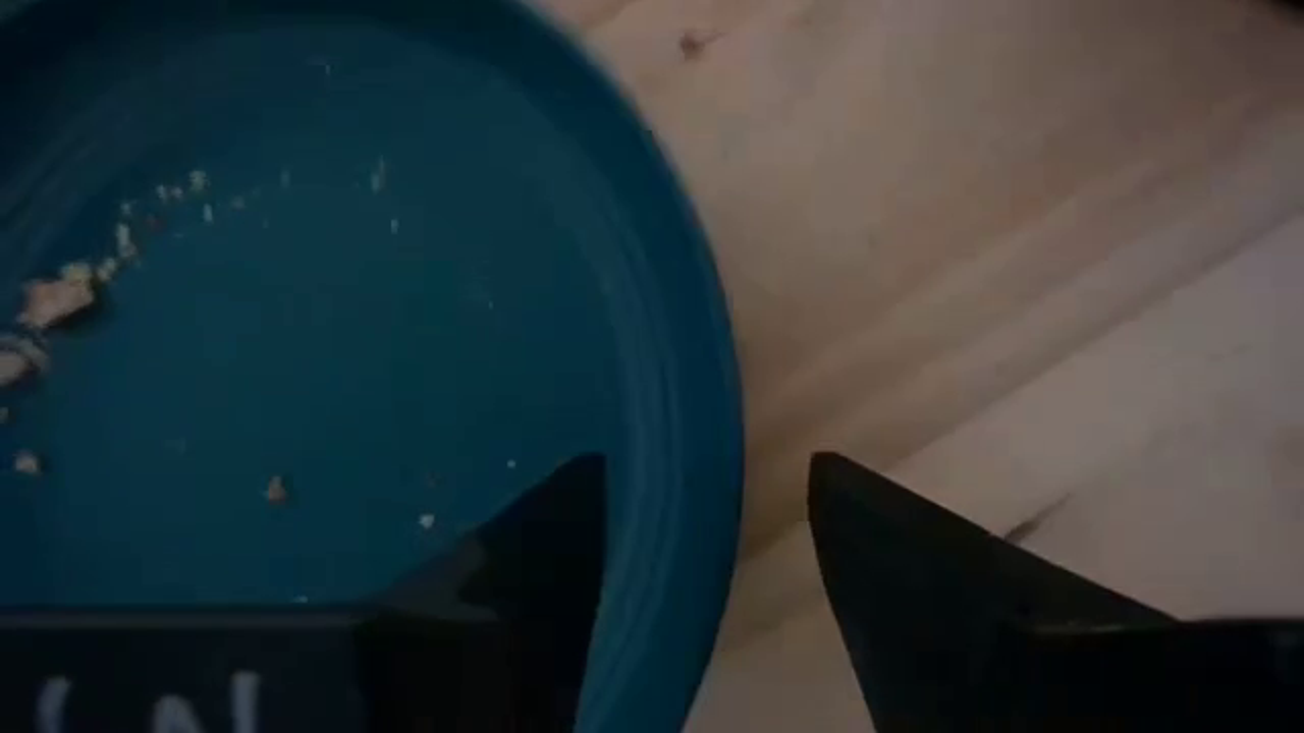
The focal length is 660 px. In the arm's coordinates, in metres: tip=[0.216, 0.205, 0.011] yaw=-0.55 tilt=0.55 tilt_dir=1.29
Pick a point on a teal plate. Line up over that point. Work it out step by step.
Teal plate: pixel (410, 314)
Where the gripper would land: (719, 487)
Error right in the image ≈ -0.060 m
Error up in the image ≈ 0.033 m
Image right, in the arm's axes = (cos(yaw), sin(yaw)) = (cos(-0.55), sin(-0.55)) = (0.853, -0.523)
Image up, in the arm's axes = (-sin(yaw), cos(yaw)) = (0.523, 0.853)
Move = error right × image right + error up × image up = -0.060 × (0.853, -0.523) + 0.033 × (0.523, 0.853) = (-0.034, 0.060) m
Target = tip + move = (0.216, 0.205) + (-0.034, 0.060) = (0.182, 0.265) m
Distance to move = √((-0.034)² + 0.060²) = 0.069 m
Lined up to begin with (within 0.02 m)? 0.069 ≥ 0.02, so no
